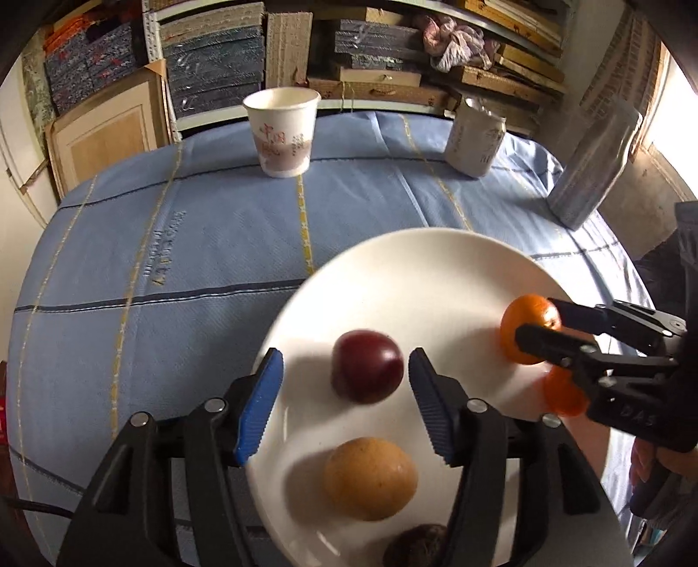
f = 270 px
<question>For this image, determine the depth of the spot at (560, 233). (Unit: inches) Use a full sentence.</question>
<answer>From where the picture was taken, the spot at (560, 233) is about 10.3in away.</answer>
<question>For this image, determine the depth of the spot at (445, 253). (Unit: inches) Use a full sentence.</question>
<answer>From where the picture was taken, the spot at (445, 253) is about 7.2in away.</answer>
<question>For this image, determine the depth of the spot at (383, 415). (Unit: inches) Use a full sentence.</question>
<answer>From where the picture was taken, the spot at (383, 415) is about 5.5in away.</answer>
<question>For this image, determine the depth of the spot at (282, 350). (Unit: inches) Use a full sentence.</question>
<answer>From where the picture was taken, the spot at (282, 350) is about 5.1in away.</answer>
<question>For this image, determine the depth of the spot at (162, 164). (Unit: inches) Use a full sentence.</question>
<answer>From where the picture was taken, the spot at (162, 164) is about 10.3in away.</answer>
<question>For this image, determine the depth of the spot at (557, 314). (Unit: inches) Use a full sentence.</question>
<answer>From where the picture was taken, the spot at (557, 314) is about 5.5in away.</answer>
